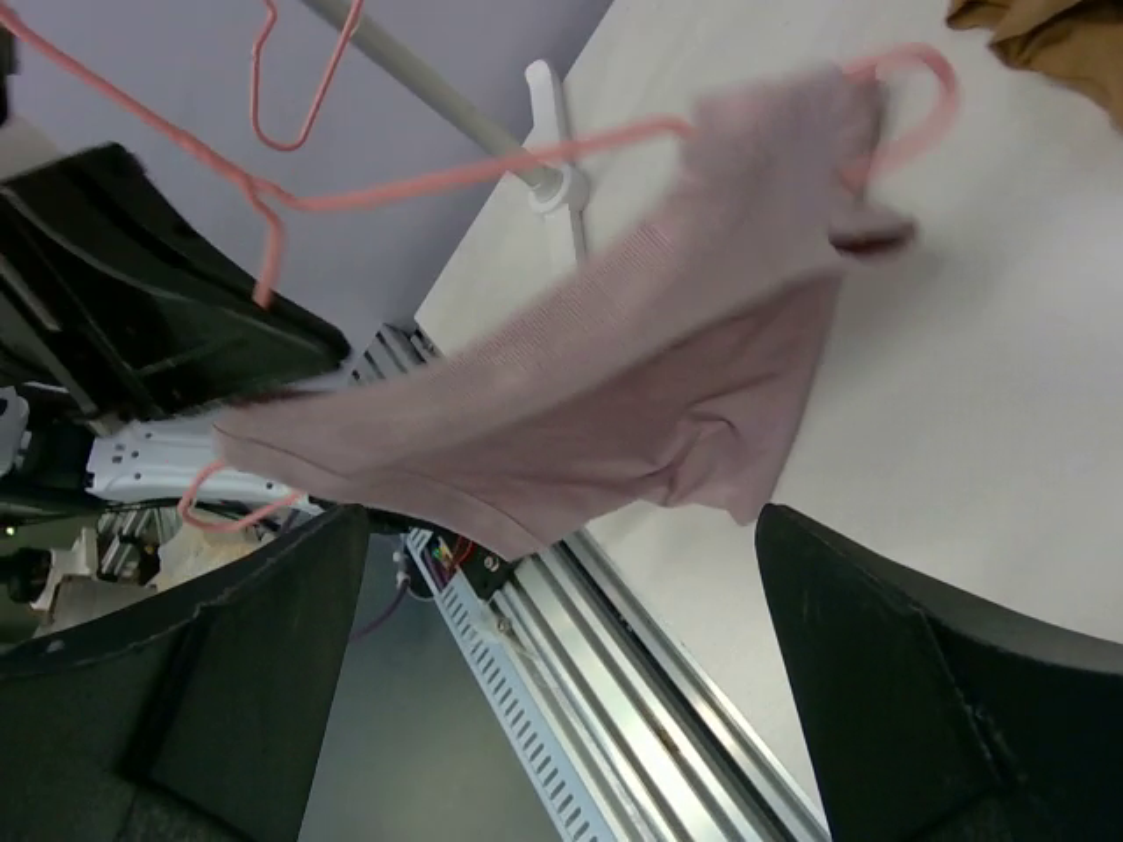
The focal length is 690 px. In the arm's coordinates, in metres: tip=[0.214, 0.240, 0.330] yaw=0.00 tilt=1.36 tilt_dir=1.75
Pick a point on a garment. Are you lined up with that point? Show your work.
Garment: at (1062, 39)
Going straight down, the gripper lands at: (946, 646)
Offset right in the picture: about 0.140 m
Offset up in the picture: about 0.309 m
Picture right, in the arm's axes = (cos(yaw), sin(yaw)) = (cos(0.00), sin(0.00)) = (1.000, 0.000)
Picture up, in the arm's axes = (-sin(yaw), cos(yaw)) = (0.000, 1.000)
Move = offset right * picture right + offset up * picture up = 0.140 * (1.000, 0.000) + 0.309 * (0.000, 1.000) = (0.140, 0.309) m
Goal = tip + move = (0.214, 0.240) + (0.140, 0.309) = (0.354, 0.549) m
Length of the move = sqrt(0.140^2 + 0.309^2) = 0.339 m
Lined up (within 0.02 m)? 0.339 >= 0.02, so no
